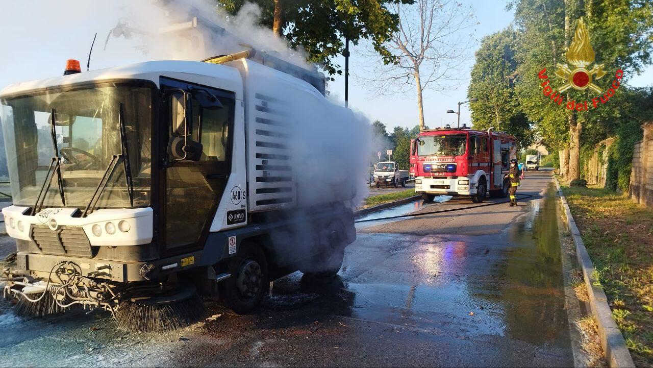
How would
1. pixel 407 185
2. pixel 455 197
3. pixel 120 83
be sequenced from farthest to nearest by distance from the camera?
1. pixel 407 185
2. pixel 455 197
3. pixel 120 83

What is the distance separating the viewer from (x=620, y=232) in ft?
29.2

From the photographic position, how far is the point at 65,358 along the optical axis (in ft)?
11.6

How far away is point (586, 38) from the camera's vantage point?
65.8ft

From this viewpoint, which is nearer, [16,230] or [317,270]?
[16,230]

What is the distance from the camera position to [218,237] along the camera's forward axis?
4.11 meters

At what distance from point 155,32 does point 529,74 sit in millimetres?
23476

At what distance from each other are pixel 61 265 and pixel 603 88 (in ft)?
79.6

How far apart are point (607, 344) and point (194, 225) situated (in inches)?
153

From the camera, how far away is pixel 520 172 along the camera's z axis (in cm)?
1738

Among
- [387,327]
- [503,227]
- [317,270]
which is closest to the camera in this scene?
[387,327]

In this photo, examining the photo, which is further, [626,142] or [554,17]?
[554,17]

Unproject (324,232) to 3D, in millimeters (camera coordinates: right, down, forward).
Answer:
(-34, 720, 6016)

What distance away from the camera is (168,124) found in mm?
3658

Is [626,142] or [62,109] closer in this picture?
[62,109]

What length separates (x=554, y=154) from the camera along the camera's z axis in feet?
173

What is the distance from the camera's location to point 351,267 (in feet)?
22.6

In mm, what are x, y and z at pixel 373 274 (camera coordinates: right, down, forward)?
(734, 1413, 6367)

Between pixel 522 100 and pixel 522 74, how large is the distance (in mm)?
1682

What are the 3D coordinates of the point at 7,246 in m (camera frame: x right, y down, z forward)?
(-6.03, 1.18, 7.74)

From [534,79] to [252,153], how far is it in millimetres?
23923

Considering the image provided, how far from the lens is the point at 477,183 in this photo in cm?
1642

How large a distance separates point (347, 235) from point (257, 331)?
2.71 meters
